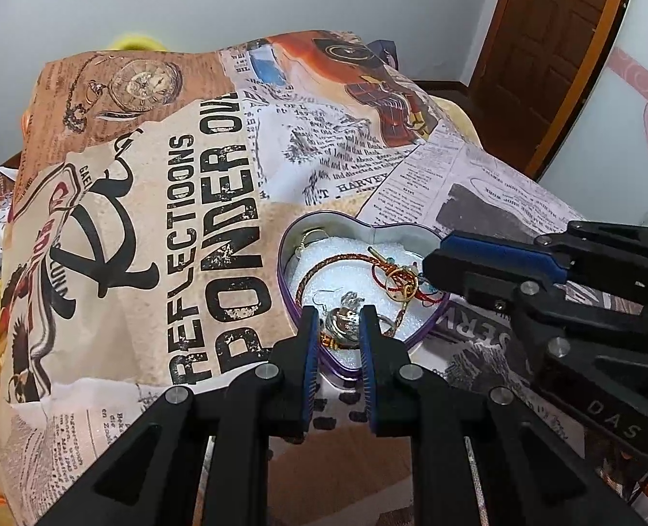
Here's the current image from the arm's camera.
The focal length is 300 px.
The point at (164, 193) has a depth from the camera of 20.6 cm.
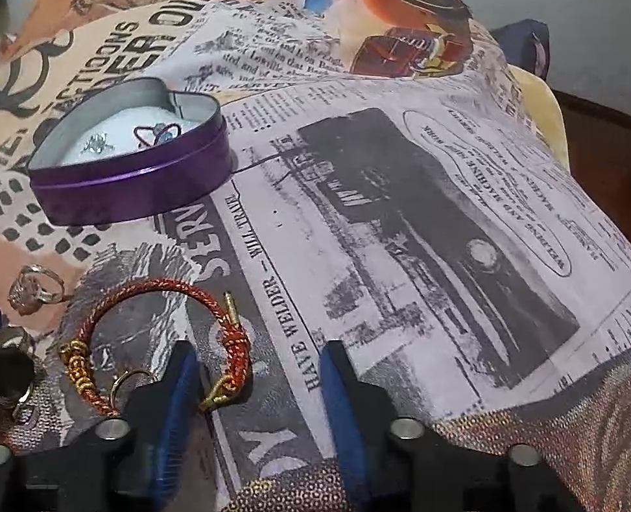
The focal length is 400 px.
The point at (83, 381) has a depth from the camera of 11.4 cm.
